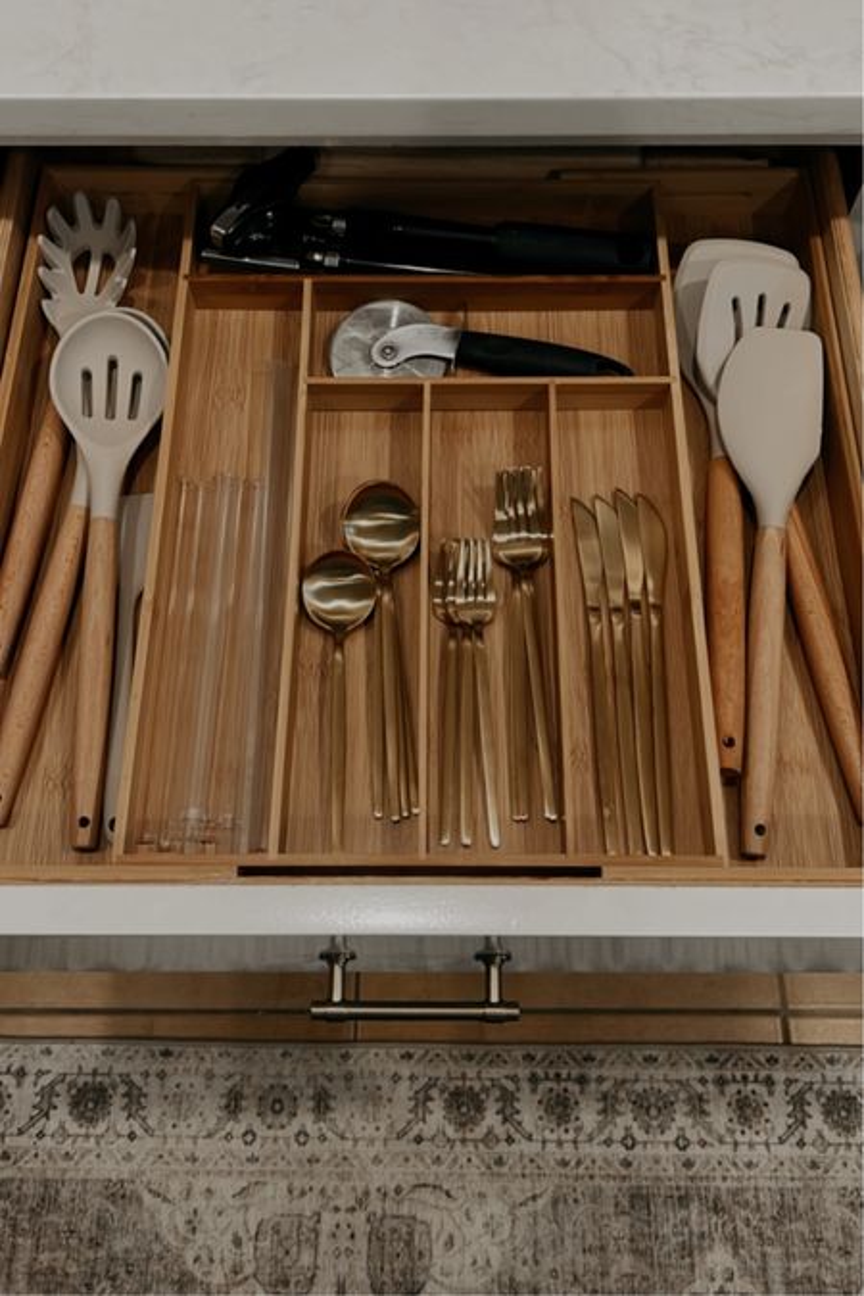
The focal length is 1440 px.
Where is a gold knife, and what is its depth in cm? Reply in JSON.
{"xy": [621, 665], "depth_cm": 82.0}
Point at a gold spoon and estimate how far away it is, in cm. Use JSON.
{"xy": [384, 552], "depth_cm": 85.1}
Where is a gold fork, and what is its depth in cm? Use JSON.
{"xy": [523, 567], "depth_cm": 84.9}
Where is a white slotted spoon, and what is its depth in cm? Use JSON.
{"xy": [108, 442], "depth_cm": 84.7}
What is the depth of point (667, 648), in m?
0.826
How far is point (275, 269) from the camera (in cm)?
88.4
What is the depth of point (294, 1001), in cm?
98.1
